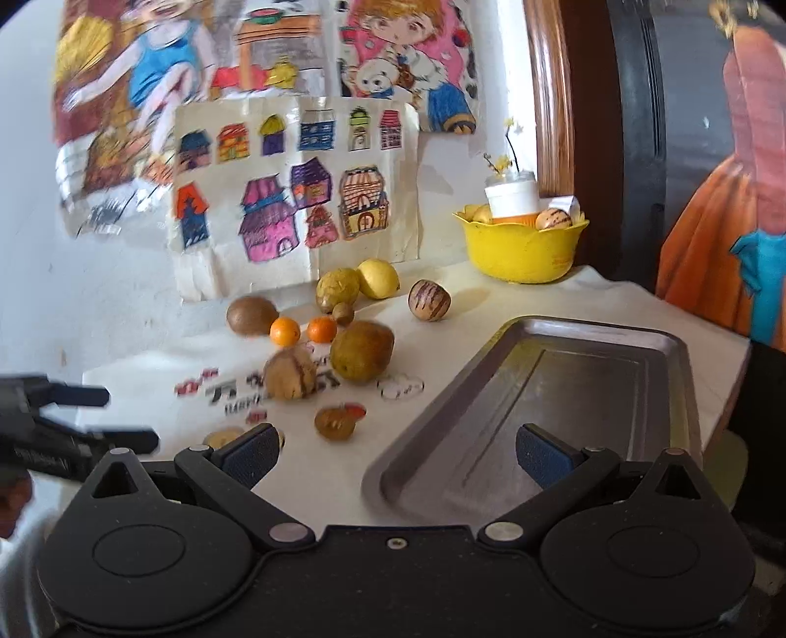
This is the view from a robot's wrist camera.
one word, left or right: which side of the small brown fruit at pixel column 335, row 423 is the empty metal tray at pixel column 555, row 407 on in the picture?
Right

In the camera's frame, what displacement brings the small brown fruit at pixel column 335, row 423 to where the yellow bowl at pixel column 520, row 248 is? Give left/right, up/down and forward/back. (Unit: meters)
Right 0.207 m, up 0.180 m and forward 0.214 m

In this wrist-camera image, is the empty metal tray at pixel column 555, row 407 farther from the camera than the yellow bowl at pixel column 520, row 248 or closer to it?
Closer

With an aperture of 0.07 m, is the gripper too narrow for the small brown fruit at pixel column 335, row 423? (yes/no)
No

Direction in the image for moving the empty metal tray at pixel column 555, row 407 to the yellow bowl at pixel column 520, row 248? Answer up or down.
Up

